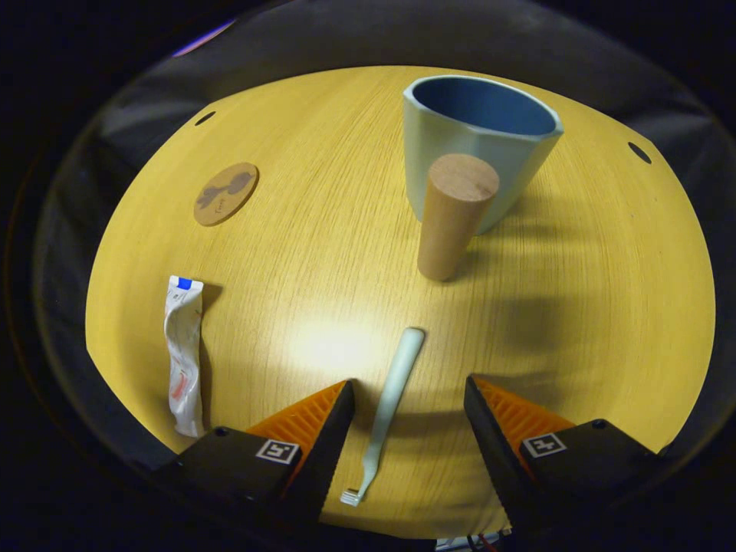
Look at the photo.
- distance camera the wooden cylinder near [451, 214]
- 7.6 cm.
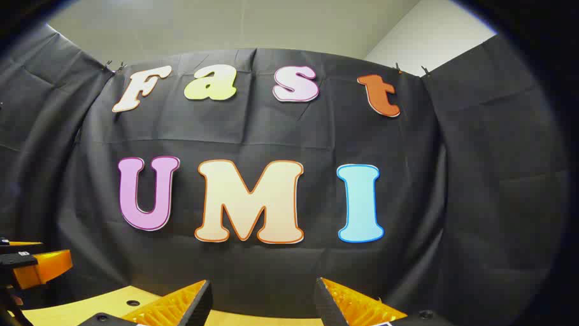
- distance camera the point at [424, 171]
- 76.6 cm.
